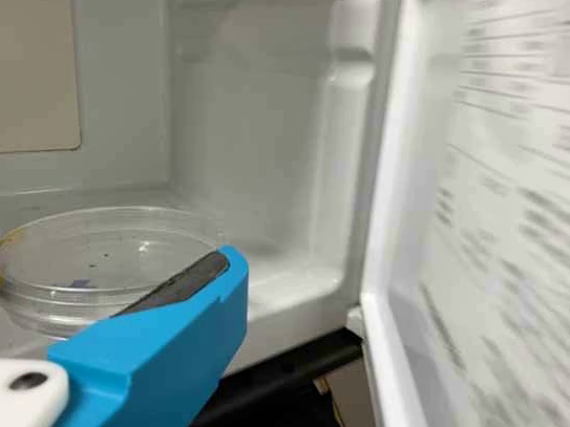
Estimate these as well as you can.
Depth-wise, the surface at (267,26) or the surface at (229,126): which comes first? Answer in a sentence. Of the surface at (267,26) and the surface at (229,126), the one in front from the camera's view is the surface at (267,26).
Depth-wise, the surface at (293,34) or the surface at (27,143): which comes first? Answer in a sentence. Of the surface at (293,34) and the surface at (27,143), the one in front from the camera's view is the surface at (293,34).
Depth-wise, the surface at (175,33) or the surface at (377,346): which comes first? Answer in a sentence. Of the surface at (175,33) and the surface at (377,346), the one in front from the camera's view is the surface at (377,346).
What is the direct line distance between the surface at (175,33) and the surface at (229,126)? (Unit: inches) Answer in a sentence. The surface at (175,33) and the surface at (229,126) sit about 4.4 inches from each other.
